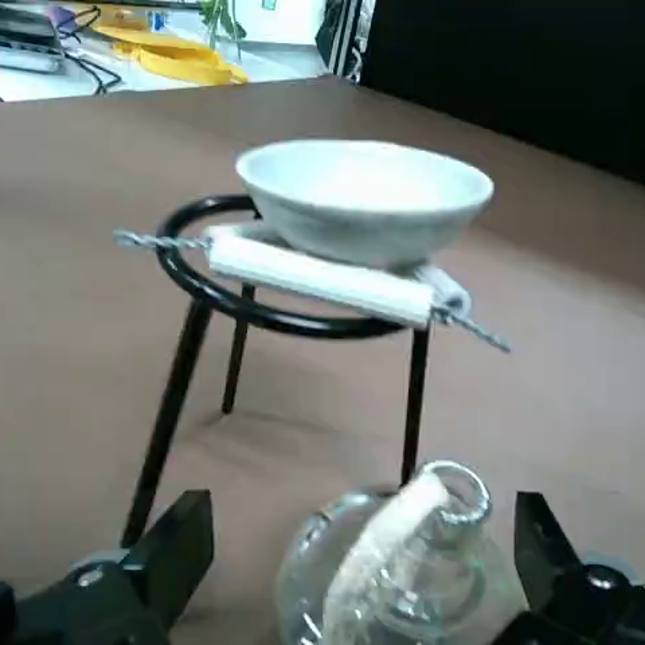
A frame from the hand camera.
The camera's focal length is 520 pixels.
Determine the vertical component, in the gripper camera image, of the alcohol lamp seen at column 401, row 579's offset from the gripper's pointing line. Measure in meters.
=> down 0.01 meters
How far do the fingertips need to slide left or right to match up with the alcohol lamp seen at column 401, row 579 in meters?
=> right 0.01 meters
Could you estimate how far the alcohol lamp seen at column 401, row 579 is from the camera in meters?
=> 0.13 meters
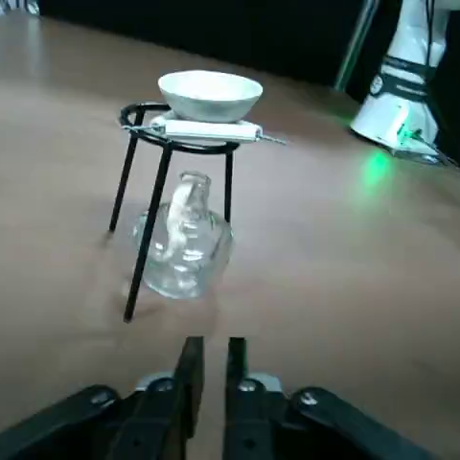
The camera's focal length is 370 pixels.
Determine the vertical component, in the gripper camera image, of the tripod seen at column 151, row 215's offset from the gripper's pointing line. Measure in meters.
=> up 0.05 meters
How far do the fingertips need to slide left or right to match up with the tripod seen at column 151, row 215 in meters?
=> left 0.05 meters
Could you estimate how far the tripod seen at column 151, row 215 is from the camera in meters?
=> 0.23 meters
